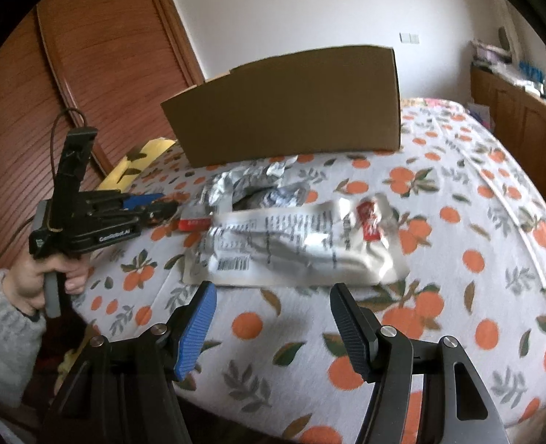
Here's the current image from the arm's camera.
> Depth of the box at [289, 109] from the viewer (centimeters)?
About 23.4 cm
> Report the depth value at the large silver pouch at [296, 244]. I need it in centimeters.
About 14.9 cm
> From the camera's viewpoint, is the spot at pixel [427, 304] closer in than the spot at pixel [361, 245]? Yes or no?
Yes
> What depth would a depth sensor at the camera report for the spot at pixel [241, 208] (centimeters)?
About 21.2 cm
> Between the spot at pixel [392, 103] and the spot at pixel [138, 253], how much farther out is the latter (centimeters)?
About 3.3 cm
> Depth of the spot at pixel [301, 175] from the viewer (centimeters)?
About 24.3 cm
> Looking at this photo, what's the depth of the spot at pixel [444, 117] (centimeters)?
About 27.4 cm
